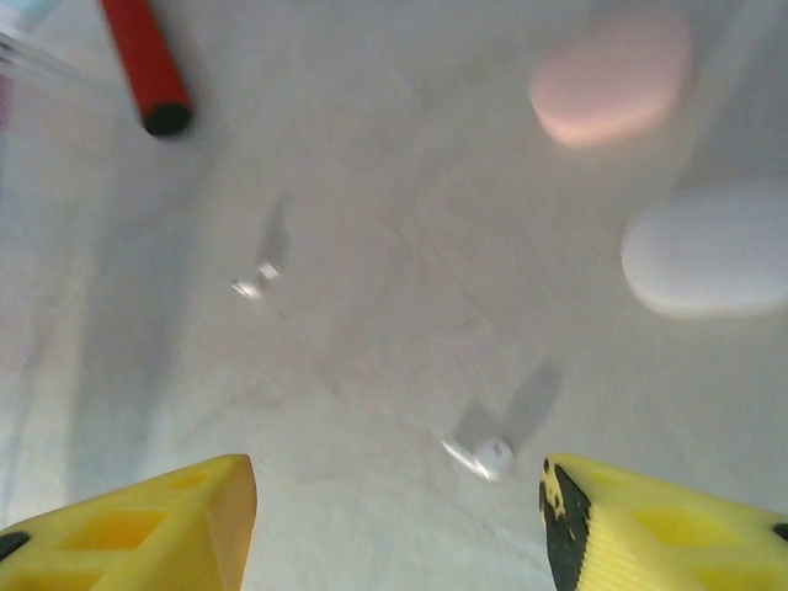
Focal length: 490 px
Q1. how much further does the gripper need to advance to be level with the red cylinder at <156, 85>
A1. Along the tool axis, the red cylinder at <156, 85> sits beyond the tool tip by 337 millimetres.

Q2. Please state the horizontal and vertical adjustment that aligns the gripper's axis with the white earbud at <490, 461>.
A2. In the gripper's frame, pointing the fingers straight at the white earbud at <490, 461> calls for a shift of 43 millimetres to the right and 86 millimetres down.

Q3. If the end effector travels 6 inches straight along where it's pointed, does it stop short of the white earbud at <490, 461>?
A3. no

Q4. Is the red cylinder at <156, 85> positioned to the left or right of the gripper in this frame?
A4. To line up with the red cylinder at <156, 85>, the gripper must shift left.

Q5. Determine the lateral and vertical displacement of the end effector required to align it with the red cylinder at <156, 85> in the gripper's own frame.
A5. The in-plane displacement from the gripper axis to the red cylinder at <156, 85> amounts to 182 millimetres to the left and 55 millimetres up.

